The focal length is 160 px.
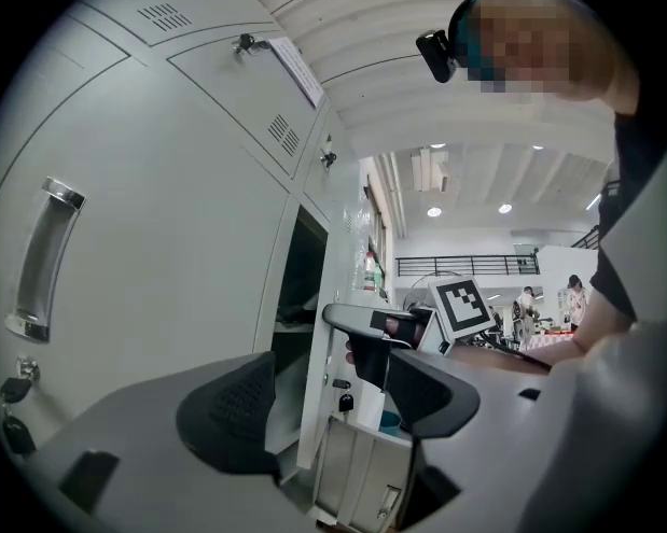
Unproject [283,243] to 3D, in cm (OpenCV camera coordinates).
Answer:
(-7.5, -3.5, 24.0)

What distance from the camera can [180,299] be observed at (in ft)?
0.37

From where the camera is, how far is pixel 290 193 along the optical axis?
25.5 centimetres

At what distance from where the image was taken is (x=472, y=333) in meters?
0.12

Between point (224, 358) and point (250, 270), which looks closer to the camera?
point (224, 358)

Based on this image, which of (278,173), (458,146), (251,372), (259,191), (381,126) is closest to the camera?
(251,372)

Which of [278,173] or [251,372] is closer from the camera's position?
[251,372]

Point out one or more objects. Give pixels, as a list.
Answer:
- open locker door (330,285)

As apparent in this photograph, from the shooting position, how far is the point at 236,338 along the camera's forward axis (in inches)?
6.28

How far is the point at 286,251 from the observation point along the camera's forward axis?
0.798 feet

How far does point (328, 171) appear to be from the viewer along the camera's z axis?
0.38 metres

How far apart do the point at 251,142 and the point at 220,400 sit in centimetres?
27.0

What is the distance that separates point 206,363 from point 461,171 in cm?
615.4

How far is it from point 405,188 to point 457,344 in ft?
19.43

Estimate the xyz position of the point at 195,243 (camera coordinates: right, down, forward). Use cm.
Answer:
(-13.1, -2.2, 12.7)

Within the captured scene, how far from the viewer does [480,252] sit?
498.1cm

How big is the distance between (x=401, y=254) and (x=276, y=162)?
6.80m

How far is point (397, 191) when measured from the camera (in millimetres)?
4700
